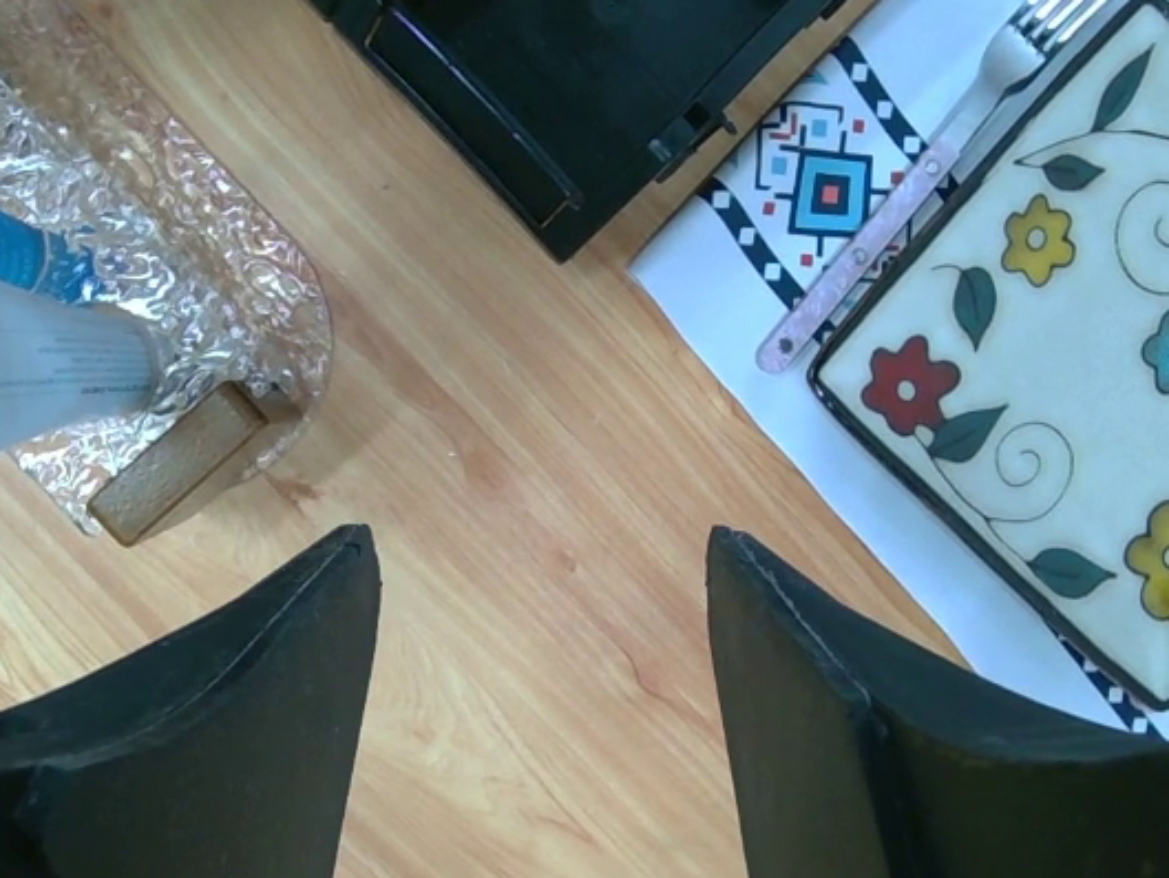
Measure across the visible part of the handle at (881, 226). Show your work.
True size: about 11.9 cm
Opposite edges: (763, 370), (952, 141)
Apparent size = sqrt((952 - 763)^2 + (370 - 141)^2) = 297 px
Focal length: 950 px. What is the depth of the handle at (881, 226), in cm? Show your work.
Depth = focal length * true size / apparent size = 950 * 11.9 / 297 = 38.1 cm
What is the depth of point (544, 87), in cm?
37.2
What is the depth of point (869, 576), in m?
0.396
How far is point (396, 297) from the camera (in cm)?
37.3
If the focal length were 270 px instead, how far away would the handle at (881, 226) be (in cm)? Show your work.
Depth = focal length * true size / apparent size = 270 * 11.9 / 297 = 10.8 cm
